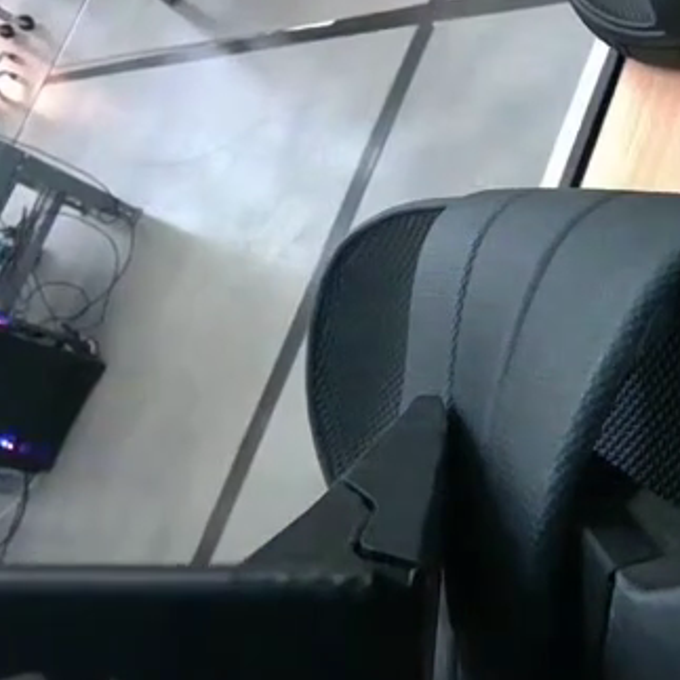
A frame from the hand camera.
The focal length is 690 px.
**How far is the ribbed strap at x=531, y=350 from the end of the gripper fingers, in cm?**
3.2

